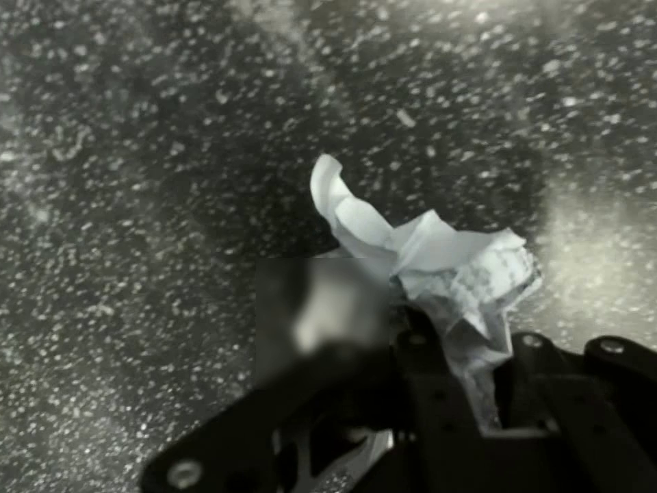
Please give distance of the point at <301, 38> from the point at <354, 99>. (in inches) Answer in a sentence. Taking depth into account, the point at <301, 38> and the point at <354, 99> are 0.9 in apart.
Please give distance of the point at <444, 290> from the point at <291, 431>. (in inches) Answer in a sentence. Taking depth into account, the point at <444, 290> and the point at <291, 431> are 2.3 in apart.
Please give distance of the point at <18, 47> from the point at <610, 346>. (in inches) Answer in a sentence. Taking depth into account, the point at <18, 47> and the point at <610, 346> are 7.5 in apart.
Depth comparison between the point at <610, 346> and the point at <18, 47>: which is farther? Answer in a sentence. In terms of distance to the camera, between the point at <610, 346> and the point at <18, 47> the larger belongs to the point at <18, 47>.
